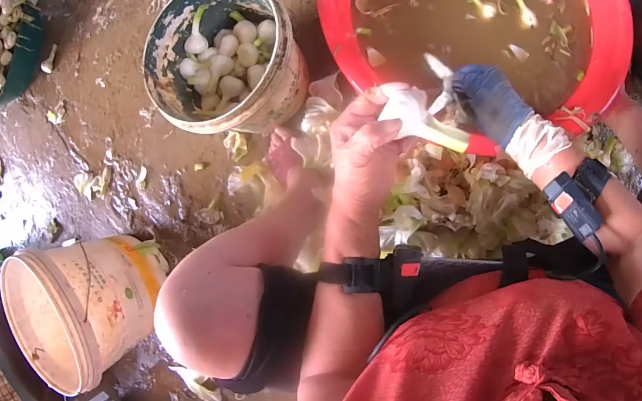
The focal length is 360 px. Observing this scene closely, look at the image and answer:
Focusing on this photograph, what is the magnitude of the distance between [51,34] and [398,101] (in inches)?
45.30

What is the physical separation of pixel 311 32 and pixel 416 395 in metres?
0.69

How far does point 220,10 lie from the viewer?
0.59 metres

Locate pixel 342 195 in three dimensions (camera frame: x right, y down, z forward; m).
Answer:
(0.020, -0.005, 0.334)

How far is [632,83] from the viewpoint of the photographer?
1.712 feet

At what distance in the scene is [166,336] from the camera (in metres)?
0.32

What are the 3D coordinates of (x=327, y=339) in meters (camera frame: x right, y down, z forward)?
(0.004, 0.137, 0.335)

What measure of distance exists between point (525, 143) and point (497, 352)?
0.22 metres

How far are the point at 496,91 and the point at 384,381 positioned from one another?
0.30m

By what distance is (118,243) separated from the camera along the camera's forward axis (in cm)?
71.7

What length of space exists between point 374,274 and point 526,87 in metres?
0.47

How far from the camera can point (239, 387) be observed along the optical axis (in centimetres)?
34.9

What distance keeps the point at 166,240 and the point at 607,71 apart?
0.98m

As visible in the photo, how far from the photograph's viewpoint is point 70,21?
2.650ft

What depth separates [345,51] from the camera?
537 millimetres

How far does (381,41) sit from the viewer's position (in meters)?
0.59

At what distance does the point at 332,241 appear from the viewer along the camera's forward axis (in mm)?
345

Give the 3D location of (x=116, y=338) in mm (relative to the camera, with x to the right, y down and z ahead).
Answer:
(-406, 276, 584)
